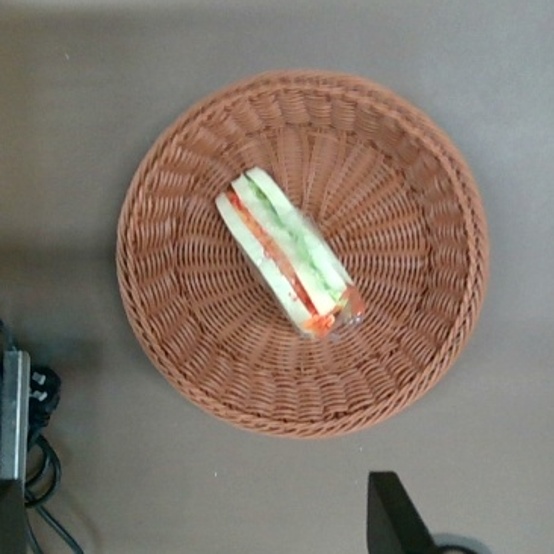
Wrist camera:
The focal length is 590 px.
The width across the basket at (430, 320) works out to 11.5 inches.
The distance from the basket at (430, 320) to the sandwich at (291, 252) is 5.8 inches.
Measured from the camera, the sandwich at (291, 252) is 16.5 inches away.
